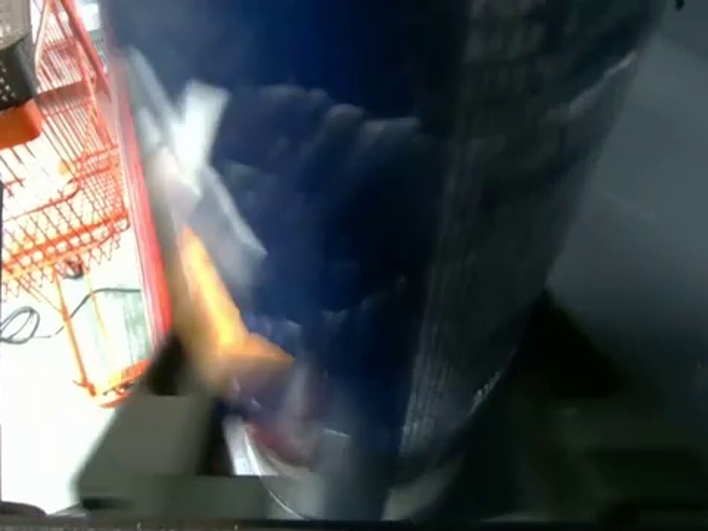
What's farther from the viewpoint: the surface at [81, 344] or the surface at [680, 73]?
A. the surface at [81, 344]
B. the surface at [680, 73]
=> A
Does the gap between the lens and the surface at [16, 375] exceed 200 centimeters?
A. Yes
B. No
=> B
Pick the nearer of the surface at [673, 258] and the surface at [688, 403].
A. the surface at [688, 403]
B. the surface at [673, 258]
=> A
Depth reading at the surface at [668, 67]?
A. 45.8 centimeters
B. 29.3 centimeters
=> B
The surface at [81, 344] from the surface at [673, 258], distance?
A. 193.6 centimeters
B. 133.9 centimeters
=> B
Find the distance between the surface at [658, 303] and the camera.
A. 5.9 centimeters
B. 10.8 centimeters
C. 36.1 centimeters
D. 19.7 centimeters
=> D
